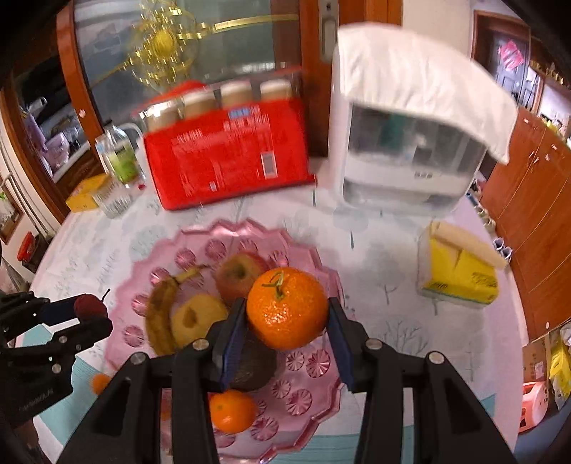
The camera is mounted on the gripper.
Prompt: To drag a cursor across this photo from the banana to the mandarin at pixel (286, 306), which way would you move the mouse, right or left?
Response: right

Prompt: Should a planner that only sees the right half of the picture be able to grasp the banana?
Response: no

